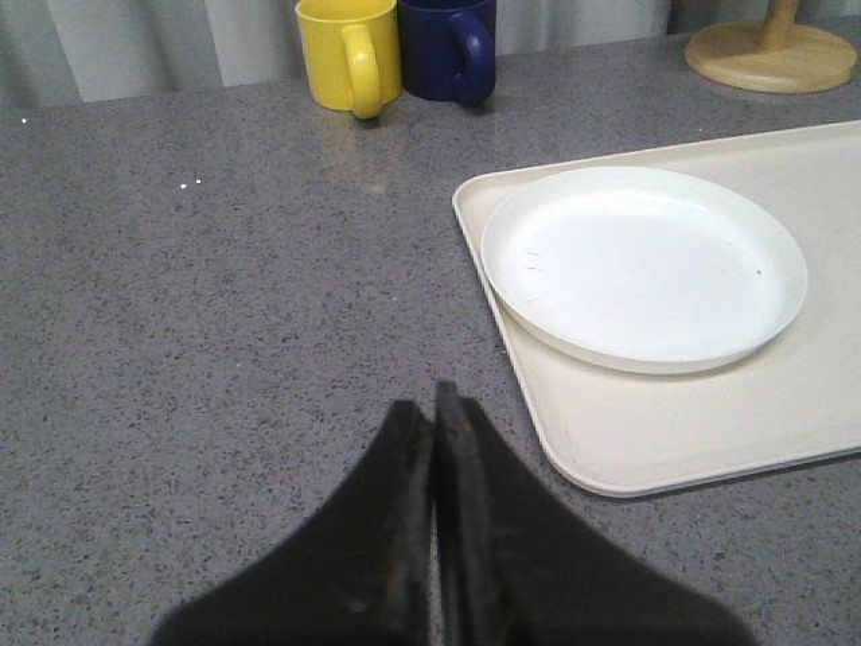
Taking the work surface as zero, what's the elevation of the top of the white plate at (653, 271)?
Its top is 17 mm up.

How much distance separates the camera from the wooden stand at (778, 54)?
607 mm from the camera.

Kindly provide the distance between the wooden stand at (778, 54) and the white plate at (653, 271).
Close to 341 mm.

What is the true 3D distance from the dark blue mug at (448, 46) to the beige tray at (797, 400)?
They're about 390 mm apart.

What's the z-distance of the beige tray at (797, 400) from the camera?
Around 328 mm.

